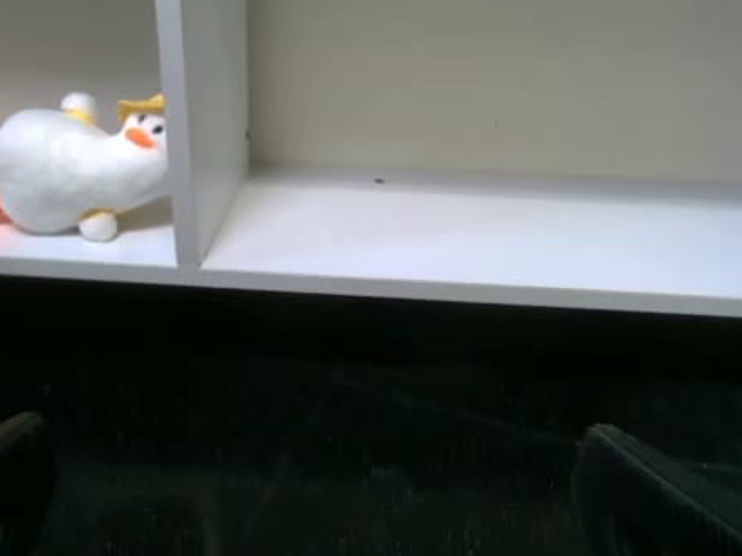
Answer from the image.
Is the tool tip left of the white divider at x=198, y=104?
No
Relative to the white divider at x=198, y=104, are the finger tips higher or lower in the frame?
Lower
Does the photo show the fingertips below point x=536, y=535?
No
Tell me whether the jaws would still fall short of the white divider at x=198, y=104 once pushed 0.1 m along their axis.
Yes
